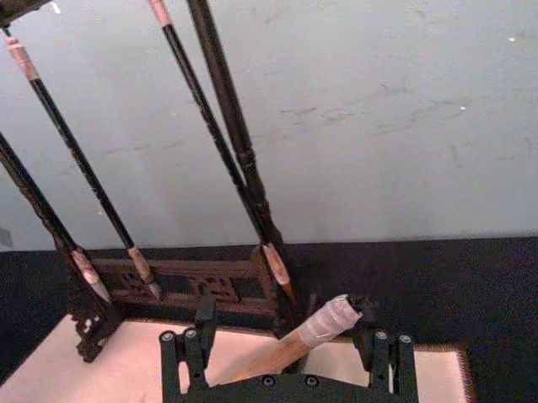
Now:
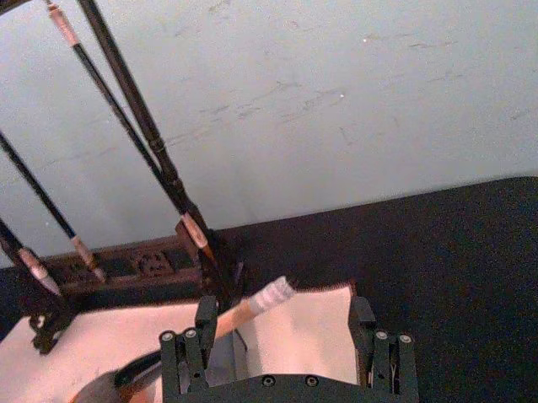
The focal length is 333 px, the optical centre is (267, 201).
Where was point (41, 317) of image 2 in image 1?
[88, 322]
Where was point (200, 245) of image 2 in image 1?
[280, 282]
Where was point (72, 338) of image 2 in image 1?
[118, 350]
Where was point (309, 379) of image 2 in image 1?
on the gripper
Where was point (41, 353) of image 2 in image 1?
[85, 361]
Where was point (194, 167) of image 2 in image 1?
[265, 173]
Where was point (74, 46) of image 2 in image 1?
[165, 27]
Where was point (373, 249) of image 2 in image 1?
[484, 303]
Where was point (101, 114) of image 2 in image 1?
[170, 106]
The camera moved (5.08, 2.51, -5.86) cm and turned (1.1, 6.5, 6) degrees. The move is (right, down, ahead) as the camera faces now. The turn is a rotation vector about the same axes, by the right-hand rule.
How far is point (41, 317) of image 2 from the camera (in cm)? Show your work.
In image 1: (88, 322)
Lens distortion: small
Corrected for the turn = (88, 322) rotated by (-1.1, -6.5, -6) degrees = (50, 360)
Parallax in y = 360 - 317 = 43 px
Pixels from centre = 360 - 201 = 159 px
Depth = (focal length * move down - pixels from centre * move ahead) / parallax = (333 * 2.51 - 159 * (-5.86)) / 43 = (835.83 - (-931.74)) / 43 = 1767.57 / 43 = 41.1 cm
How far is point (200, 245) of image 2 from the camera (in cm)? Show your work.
In image 1: (280, 282)
Lens distortion: small
Corrected for the turn = (280, 282) rotated by (-1.1, -6.5, -6) degrees = (251, 289)
Parallax in x = 251 - 200 = 51 px
Pixels from centre = 251 - 267 = -16 px
Depth = (focal length * move right - pixels from centre * move ahead) / parallax = (333 * 5.08 - (-16) * (-5.86)) / 51 = (1691.64 - 93.76) / 51 = 1597.88 / 51 = 31.3 cm
